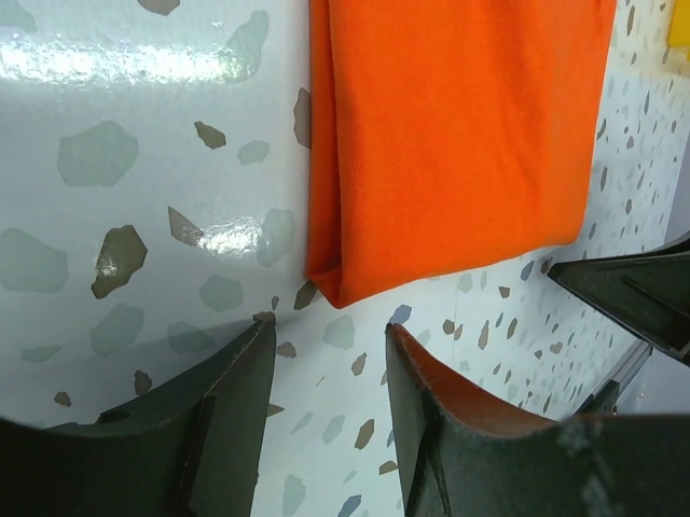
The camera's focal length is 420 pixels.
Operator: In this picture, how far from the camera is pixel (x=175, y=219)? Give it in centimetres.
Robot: 12.1
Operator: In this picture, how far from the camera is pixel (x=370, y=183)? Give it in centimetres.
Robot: 14.0
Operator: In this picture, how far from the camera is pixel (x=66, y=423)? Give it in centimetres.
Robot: 11.1
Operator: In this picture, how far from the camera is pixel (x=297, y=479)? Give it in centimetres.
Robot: 18.3
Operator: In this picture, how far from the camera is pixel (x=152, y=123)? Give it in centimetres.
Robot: 11.1
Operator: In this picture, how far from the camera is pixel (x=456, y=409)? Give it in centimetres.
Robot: 7.6
